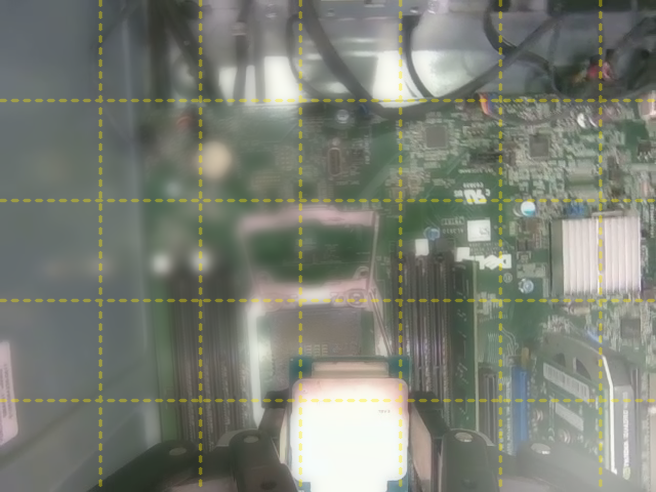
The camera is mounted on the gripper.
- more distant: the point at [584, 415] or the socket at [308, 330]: The socket at [308, 330]
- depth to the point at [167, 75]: 236 millimetres
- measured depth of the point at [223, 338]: 227 millimetres
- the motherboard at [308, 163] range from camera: 226 millimetres
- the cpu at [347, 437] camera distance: 139 millimetres
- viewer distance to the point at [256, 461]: 91 millimetres
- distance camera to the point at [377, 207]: 227 millimetres
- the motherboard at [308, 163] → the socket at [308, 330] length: 93 millimetres
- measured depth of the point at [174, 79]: 236 millimetres
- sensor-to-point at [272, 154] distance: 225 millimetres
